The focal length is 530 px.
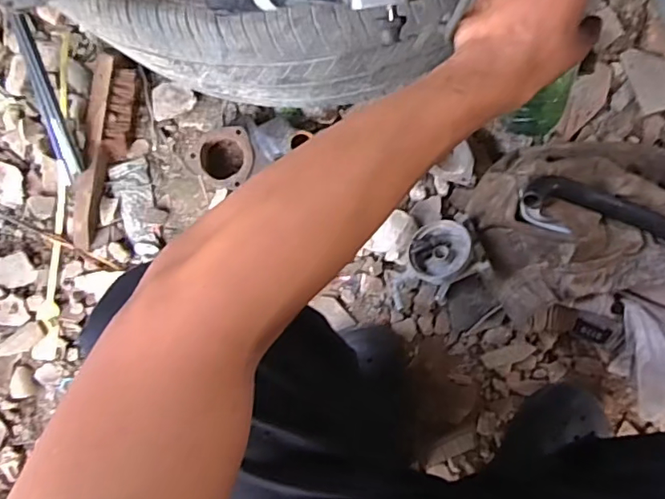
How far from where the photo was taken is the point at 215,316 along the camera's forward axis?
0.216 meters

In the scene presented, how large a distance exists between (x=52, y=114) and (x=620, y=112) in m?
0.710

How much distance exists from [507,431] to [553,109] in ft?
1.403

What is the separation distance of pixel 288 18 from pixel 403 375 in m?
0.443

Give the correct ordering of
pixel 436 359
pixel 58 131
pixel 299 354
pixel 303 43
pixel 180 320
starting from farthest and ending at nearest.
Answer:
pixel 436 359, pixel 58 131, pixel 303 43, pixel 299 354, pixel 180 320

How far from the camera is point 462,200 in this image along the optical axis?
0.694 m

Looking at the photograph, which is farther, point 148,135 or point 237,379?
point 148,135

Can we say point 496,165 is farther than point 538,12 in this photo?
Yes

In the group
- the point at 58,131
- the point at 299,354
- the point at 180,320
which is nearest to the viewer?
the point at 180,320

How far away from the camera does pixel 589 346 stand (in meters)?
0.696

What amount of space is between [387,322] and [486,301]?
133mm

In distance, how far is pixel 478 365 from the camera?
70.0cm

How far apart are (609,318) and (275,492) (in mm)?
495

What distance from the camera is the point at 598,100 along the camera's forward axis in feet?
2.285

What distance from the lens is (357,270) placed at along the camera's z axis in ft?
2.242

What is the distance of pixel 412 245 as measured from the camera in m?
0.659

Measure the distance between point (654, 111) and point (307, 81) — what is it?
0.470 metres

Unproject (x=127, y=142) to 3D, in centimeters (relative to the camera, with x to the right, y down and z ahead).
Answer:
(-25.0, -13.1, 66.3)

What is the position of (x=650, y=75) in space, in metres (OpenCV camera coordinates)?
(0.423, -0.231, 0.695)

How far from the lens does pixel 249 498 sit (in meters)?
0.324

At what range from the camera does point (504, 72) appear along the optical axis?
0.319 m

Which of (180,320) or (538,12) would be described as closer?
(180,320)

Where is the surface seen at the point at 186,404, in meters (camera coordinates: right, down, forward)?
(-0.056, 0.060, 0.203)
